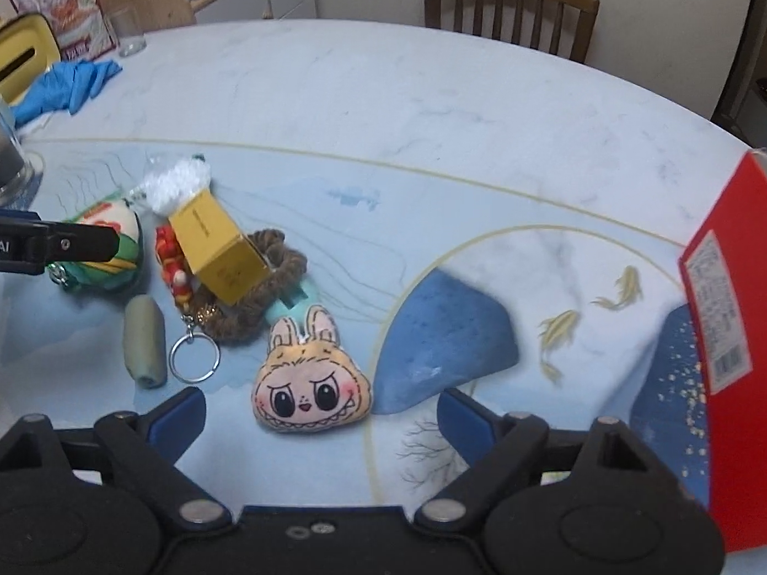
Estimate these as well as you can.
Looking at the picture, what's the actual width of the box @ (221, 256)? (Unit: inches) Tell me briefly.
I'd say 1.2 in.
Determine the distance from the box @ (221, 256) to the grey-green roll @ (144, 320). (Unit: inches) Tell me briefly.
Around 2.4 in.
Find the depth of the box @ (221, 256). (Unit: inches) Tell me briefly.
The box @ (221, 256) sits about 7.6 in away.
